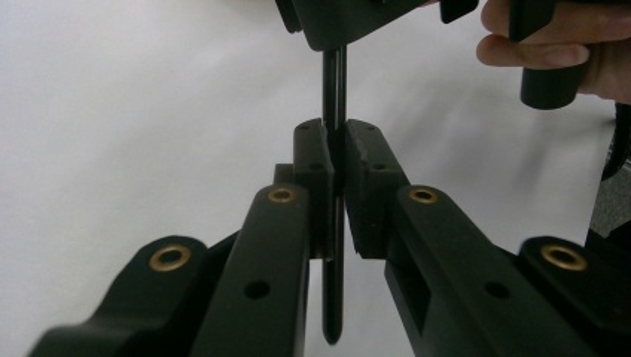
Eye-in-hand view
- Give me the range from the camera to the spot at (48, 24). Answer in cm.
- About 22.8 centimetres.
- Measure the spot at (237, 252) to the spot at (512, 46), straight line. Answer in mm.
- About 182 millimetres.
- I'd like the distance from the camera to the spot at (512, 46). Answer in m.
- About 0.170 metres.
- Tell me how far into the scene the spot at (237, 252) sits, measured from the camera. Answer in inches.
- About 2.4 inches.
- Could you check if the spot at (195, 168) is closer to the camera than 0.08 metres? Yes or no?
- No.
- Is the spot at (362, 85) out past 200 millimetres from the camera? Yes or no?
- Yes.
